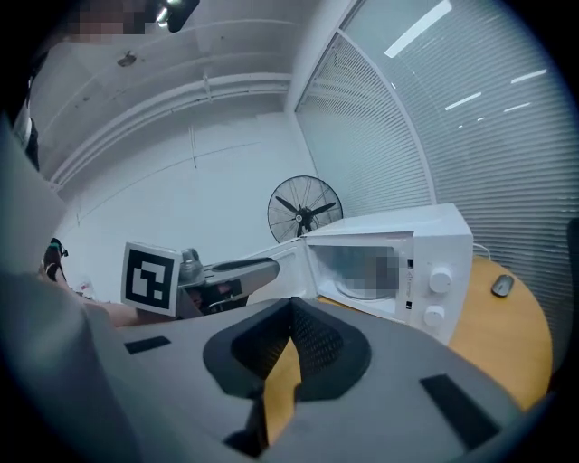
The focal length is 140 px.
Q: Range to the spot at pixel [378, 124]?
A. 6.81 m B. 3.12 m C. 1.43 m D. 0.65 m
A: D. 0.65 m
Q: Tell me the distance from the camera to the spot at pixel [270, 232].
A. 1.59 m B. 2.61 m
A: A. 1.59 m
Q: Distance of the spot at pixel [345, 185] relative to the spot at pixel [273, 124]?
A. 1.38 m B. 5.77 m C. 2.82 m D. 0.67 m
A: A. 1.38 m
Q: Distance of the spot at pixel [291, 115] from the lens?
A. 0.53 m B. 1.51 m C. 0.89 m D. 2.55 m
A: B. 1.51 m
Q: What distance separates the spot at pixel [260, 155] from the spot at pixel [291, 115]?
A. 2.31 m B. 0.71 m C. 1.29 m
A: B. 0.71 m
